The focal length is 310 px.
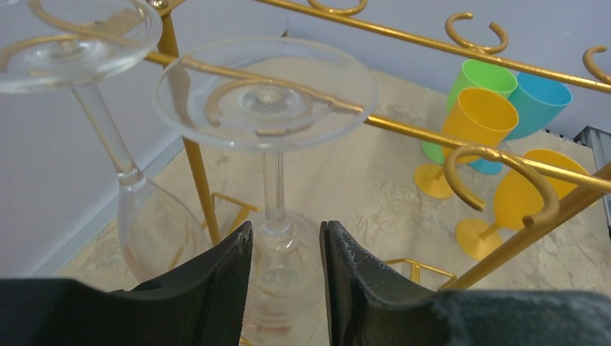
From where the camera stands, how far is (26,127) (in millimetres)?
307

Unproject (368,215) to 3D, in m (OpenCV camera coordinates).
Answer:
(0.090, 0.061, 0.479)

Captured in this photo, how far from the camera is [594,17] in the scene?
53.9cm

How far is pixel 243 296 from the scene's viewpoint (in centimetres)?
12.1

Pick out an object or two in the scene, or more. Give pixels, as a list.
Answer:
- clear wine glass [267,94]

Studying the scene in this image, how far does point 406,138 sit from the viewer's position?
0.595 metres

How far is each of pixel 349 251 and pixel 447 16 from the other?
2.250 ft

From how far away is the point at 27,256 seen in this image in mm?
357

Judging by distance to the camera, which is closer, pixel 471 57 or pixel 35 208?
pixel 471 57

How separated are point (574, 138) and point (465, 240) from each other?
0.465 meters

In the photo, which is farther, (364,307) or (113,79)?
(113,79)

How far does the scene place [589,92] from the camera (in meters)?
0.622

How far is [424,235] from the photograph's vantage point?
469mm

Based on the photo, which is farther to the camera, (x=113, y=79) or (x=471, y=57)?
(x=113, y=79)

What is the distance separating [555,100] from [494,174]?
0.509 feet

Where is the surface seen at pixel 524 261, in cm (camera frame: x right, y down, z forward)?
(32.4, 12.9, 46.2)

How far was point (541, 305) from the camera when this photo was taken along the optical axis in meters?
0.032

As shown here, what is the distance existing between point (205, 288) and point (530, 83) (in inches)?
22.44
